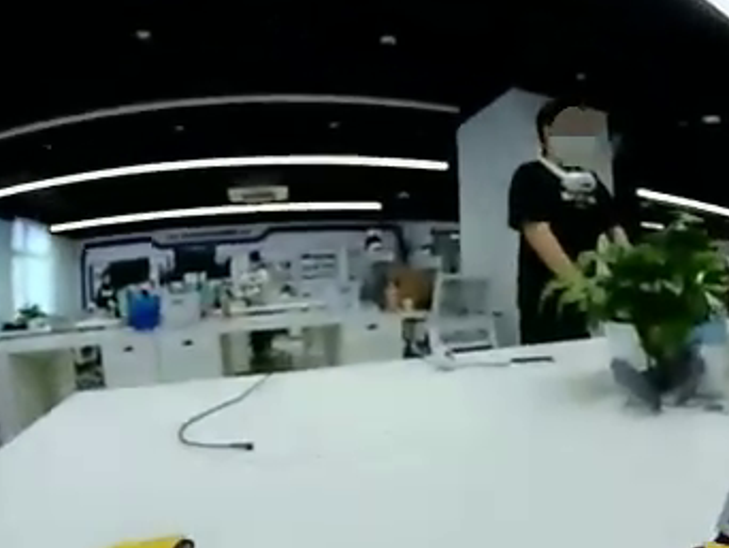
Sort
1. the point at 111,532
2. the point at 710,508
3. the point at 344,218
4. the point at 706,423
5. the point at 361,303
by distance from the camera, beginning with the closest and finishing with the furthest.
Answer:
the point at 710,508, the point at 111,532, the point at 706,423, the point at 361,303, the point at 344,218

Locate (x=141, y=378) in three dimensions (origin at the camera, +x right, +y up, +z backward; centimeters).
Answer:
(-134.4, -56.5, -239.9)

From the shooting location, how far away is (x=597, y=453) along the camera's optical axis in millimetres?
471

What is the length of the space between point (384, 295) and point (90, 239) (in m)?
3.816

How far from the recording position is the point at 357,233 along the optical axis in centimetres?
504.6

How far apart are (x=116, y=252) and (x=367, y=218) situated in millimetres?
3026

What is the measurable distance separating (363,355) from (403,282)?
61.6 centimetres

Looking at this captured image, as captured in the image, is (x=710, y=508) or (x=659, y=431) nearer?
(x=710, y=508)

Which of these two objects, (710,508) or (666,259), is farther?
(666,259)

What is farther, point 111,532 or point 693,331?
point 693,331

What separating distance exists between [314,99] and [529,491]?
3.871 m

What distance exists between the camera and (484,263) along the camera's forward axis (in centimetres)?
368.4

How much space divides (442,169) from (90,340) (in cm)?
392.1

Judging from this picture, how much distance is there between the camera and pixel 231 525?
1.252 ft

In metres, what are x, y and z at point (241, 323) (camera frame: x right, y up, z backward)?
(-0.787, -0.294, -2.798)

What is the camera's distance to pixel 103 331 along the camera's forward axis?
244.8 cm

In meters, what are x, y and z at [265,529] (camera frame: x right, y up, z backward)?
(-0.105, -0.237, -0.375)

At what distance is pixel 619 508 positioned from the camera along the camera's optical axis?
33.3 cm

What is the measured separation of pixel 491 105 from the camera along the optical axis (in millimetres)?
3672

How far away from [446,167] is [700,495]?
15.934ft

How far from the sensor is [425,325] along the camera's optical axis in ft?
9.457

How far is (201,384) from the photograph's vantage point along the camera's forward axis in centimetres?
104.7

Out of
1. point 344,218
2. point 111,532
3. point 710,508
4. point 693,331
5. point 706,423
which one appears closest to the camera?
point 710,508
